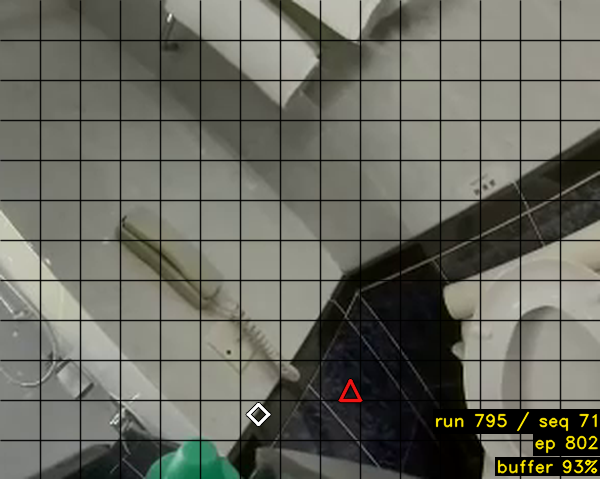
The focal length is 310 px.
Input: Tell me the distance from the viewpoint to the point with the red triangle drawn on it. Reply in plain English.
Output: The point with the red triangle drawn on it lies at roughly 0.709m from the camera.
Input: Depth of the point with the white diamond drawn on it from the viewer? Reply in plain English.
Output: The point with the white diamond drawn on it has a depth from the camera of 0.519m.
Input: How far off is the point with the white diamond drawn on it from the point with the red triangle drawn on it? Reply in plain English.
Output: The 3D distance between the point with the red triangle drawn on it and the point with the white diamond drawn on it comes to 0.274m.
